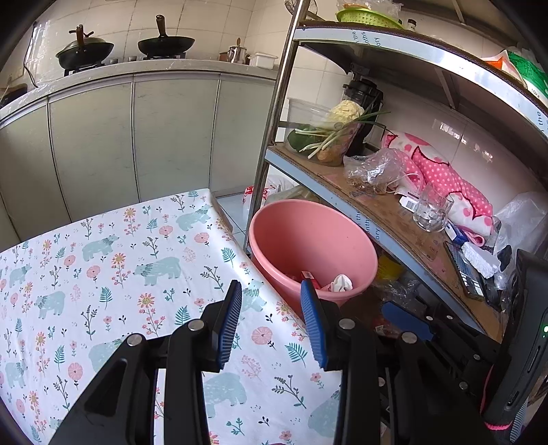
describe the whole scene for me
A black gripper reaches in from the bottom over a white surface printed with flowers and animals, with a pink tub at its edge holding a few red and white items. To the right is a metal-framed shelf unit with wooden boards, loaded with a clear container of vegetables, a glass, plastic bags and a pink polka-dot cloth. Two dark pans sit on a counter in the back left.
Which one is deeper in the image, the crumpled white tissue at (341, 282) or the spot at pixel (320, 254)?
the spot at pixel (320, 254)
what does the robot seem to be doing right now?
Unclear, maybe reaching toward the tub
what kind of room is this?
It looks like a kitchen, with pans up on a counter and a cluttered shelf unit.
